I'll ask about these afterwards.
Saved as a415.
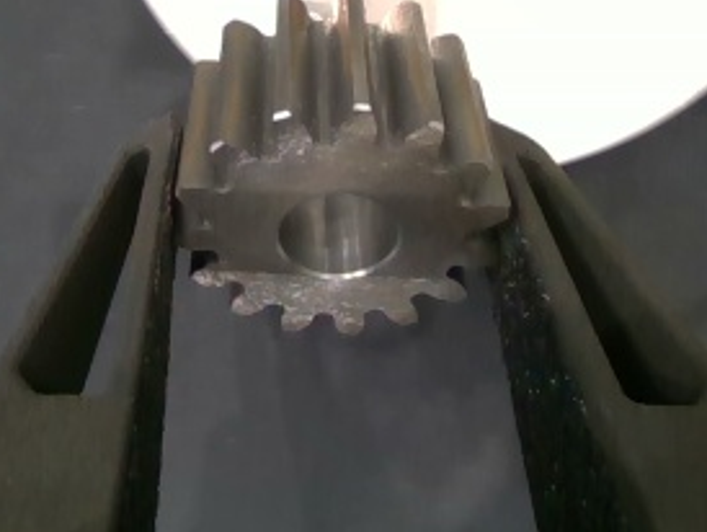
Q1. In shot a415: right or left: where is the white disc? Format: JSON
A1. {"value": "right"}

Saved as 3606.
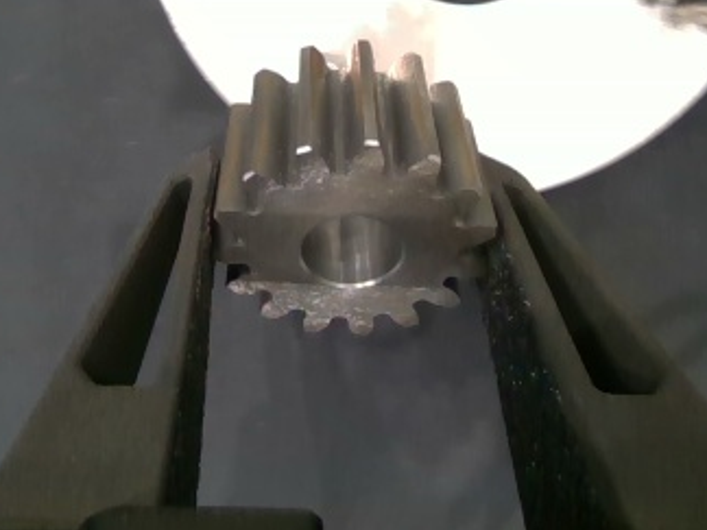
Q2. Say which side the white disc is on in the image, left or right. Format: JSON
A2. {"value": "right"}

